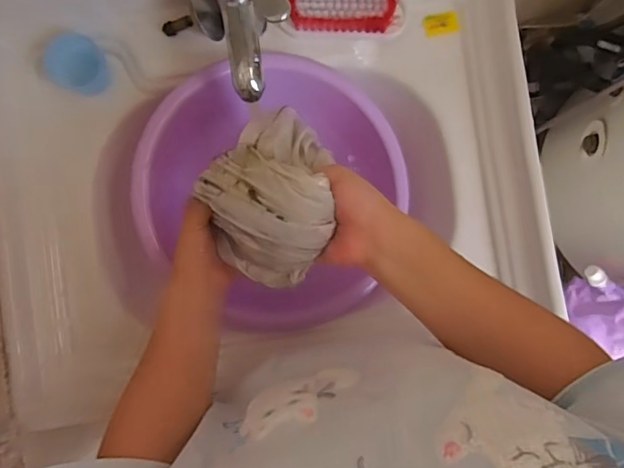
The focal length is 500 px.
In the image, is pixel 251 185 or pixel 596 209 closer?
pixel 251 185

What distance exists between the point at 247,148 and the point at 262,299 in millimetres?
180

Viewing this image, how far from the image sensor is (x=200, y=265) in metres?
0.464

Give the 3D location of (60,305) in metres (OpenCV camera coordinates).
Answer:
(-0.292, 0.083, 0.576)

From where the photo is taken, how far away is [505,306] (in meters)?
0.362

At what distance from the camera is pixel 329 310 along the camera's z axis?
1.790 ft

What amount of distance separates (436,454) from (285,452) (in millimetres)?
87

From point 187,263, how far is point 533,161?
0.386 metres

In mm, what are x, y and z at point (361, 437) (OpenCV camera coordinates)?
(27, 111, 270)

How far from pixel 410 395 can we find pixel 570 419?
0.083 metres

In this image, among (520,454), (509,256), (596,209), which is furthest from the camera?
(596,209)

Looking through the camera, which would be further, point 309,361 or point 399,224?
point 309,361

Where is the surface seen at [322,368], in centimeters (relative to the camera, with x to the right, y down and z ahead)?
(0.9, 10.8, 39.8)

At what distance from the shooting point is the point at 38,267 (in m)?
0.566

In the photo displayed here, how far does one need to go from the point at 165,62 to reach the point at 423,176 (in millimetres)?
343

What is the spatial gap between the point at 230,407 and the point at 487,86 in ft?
1.476

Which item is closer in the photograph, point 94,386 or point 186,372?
point 186,372

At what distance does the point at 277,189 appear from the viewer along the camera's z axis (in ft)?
1.266

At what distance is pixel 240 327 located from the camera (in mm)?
540

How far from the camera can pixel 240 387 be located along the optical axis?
438 mm

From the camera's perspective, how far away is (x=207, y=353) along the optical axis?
1.458ft

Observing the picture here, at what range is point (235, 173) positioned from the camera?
416 millimetres

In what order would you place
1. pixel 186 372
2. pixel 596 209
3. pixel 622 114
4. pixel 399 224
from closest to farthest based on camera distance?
pixel 399 224, pixel 186 372, pixel 622 114, pixel 596 209
